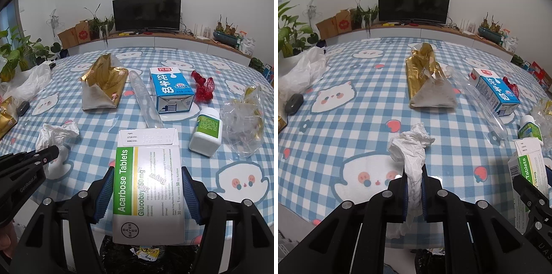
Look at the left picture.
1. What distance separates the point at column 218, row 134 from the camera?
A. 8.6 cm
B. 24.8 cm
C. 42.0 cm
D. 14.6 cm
D
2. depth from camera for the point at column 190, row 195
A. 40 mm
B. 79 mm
B
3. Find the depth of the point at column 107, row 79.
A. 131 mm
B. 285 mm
B
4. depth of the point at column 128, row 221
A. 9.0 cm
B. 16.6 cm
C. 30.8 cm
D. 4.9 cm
A
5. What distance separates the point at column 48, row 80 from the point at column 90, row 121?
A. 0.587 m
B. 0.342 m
B
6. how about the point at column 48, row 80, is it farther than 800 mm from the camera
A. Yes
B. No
B
